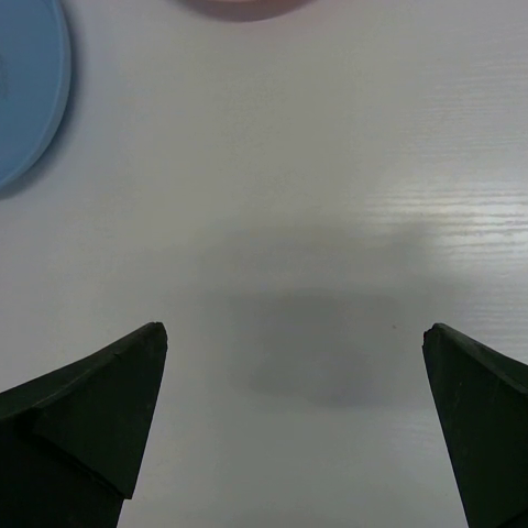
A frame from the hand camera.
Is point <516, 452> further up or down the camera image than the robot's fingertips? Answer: Point <516, 452> is further down in the camera image.
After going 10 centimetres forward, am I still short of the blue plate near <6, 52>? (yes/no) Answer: Yes
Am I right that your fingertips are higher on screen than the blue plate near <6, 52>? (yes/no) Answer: No.
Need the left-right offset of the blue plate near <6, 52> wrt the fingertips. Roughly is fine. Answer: It comes to 23 centimetres left.
